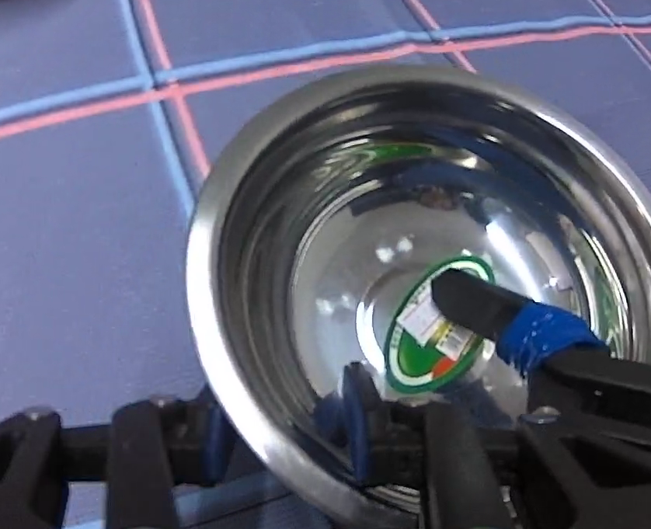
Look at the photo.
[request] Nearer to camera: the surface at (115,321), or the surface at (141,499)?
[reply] the surface at (141,499)
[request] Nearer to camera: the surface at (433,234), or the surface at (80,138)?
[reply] the surface at (433,234)
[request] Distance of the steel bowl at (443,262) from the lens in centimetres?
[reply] 18.0 centimetres
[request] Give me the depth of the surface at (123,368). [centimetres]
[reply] 17.3 centimetres
